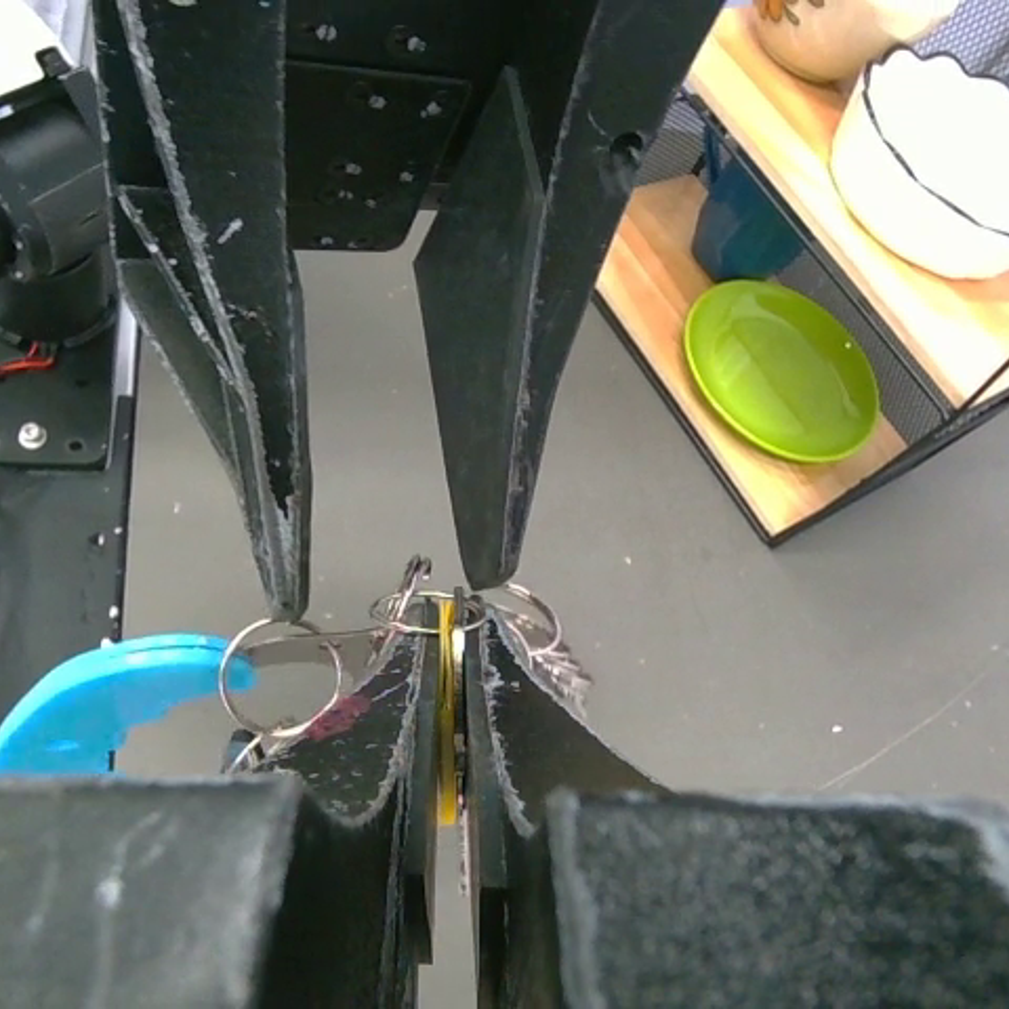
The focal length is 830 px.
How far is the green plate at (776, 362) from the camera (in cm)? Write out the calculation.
True span: about 14.8 cm
Opposite edges: (705, 295), (858, 448)
Span in the image = sqrt((858 - 705)^2 + (448 - 295)^2) = 216 px
Depth = focal length * true span / span in the image = 830 * 14.8 / 216 = 56.9 cm
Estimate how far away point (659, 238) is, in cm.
62.1
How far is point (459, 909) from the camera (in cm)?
10.4
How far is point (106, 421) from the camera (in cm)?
43.9
